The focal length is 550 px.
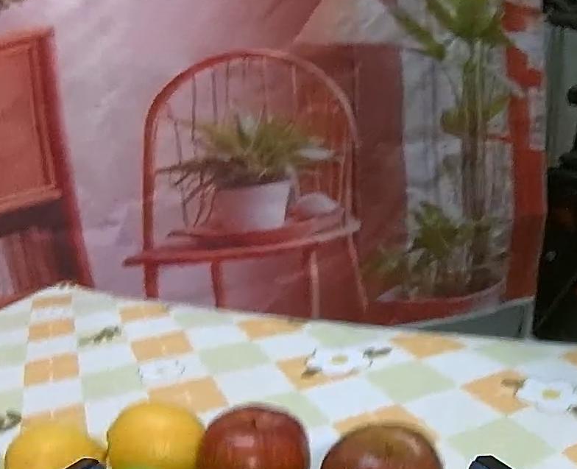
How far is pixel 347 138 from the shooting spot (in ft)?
3.488

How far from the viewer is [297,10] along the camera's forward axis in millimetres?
973

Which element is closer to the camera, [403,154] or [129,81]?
[129,81]

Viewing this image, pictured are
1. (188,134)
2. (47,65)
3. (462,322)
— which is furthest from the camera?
(462,322)

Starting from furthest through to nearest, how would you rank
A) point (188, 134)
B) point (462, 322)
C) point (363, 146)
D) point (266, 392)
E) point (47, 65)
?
point (462, 322) → point (363, 146) → point (188, 134) → point (47, 65) → point (266, 392)

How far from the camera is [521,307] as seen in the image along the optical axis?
130.5cm

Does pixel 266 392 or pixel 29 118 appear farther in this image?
pixel 29 118

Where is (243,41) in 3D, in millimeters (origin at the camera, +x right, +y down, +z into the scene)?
(-79, -353, 956)

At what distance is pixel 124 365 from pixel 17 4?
69.4 centimetres

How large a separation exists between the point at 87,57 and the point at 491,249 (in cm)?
95.2

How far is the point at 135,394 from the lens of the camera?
0.425 m

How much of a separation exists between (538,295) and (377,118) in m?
0.694

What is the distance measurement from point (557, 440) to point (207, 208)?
781 millimetres

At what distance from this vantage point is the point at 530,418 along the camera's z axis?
34.5 cm

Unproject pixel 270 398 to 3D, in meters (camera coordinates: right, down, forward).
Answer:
(-0.014, 0.125, 0.408)

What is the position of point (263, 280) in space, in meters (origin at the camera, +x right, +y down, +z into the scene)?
(-0.049, 0.088, 1.063)

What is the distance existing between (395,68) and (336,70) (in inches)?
5.11

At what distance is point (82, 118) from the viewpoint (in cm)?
88.7

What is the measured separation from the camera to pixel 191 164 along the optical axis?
38.31 inches

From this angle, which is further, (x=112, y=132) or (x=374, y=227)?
(x=374, y=227)

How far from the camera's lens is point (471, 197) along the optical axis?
118.4cm

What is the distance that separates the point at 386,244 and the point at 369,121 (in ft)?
0.850

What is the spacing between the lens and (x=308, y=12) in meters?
0.980
